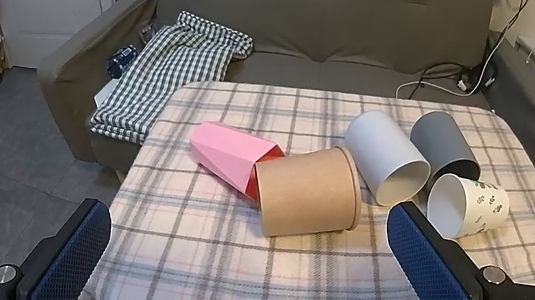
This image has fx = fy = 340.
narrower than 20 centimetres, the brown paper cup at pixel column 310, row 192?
yes
